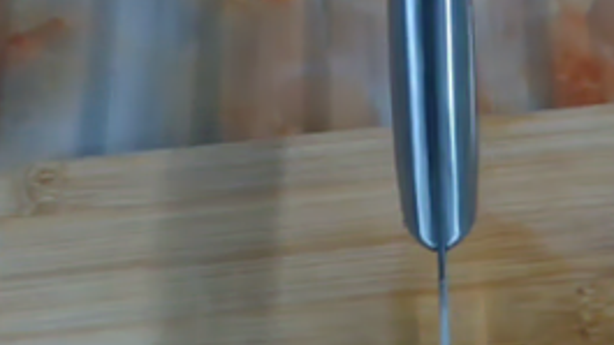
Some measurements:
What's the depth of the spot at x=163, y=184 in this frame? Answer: Approx. 358 mm
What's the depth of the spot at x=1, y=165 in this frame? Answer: Approx. 393 mm
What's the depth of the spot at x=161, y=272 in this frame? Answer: Approx. 349 mm
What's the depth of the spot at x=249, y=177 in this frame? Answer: Approx. 352 mm
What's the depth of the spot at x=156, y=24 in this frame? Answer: Approx. 397 mm
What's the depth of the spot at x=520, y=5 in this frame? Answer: Approx. 368 mm
